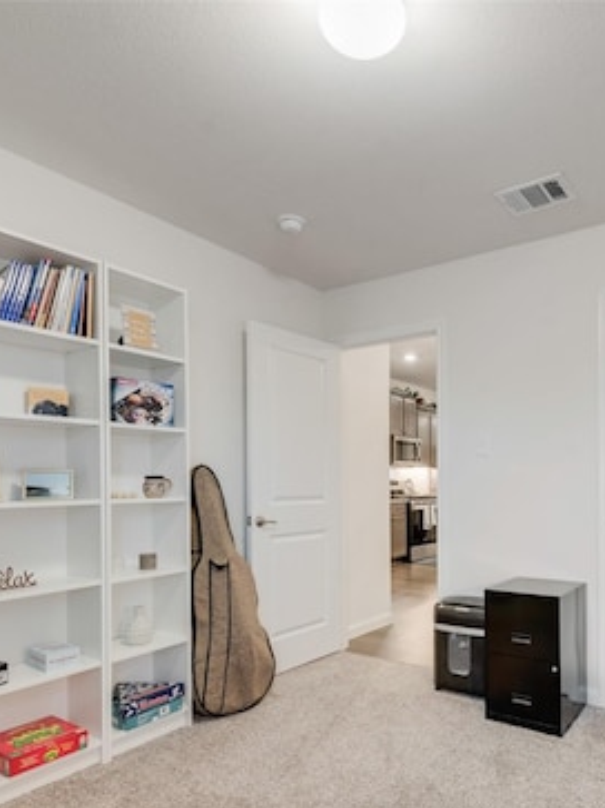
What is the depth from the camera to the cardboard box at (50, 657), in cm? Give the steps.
Edge pixels: (27, 657), (80, 657)
Physical span parallel to the image plane ≈ 21.1 cm
Span in pixels = 80 − 27 = 53 px
Focal length ≈ 600 px
Distance from the camera = focal length × physical span / span in pixels = 600 × 21.1 / 53 = 238.9 cm
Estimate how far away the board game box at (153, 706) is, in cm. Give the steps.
Edge pixels: (111, 703), (185, 703)
Physical span parallel to the image plane ≈ 33.0 cm
Span in pixels = 185 − 111 = 74 px
Distance from the camera = focal length × physical span / span in pixels = 600 × 33.0 / 74 = 267.6 cm
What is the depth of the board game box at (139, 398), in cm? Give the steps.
Edge pixels: (110, 401), (175, 401)
Physical span parallel to the image plane ≈ 29.1 cm
Span in pixels = 175 − 110 = 65 px
Distance from the camera = focal length × physical span / span in pixels = 600 × 29.1 / 65 = 268.6 cm
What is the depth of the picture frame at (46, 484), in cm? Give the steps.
Edge pixels: (23, 484), (74, 484)
Physical span parallel to the image plane ≈ 20.8 cm
Span in pixels = 74 − 23 = 51 px
Distance from the camera = focal length × physical span / span in pixels = 600 × 20.8 / 51 = 244.7 cm
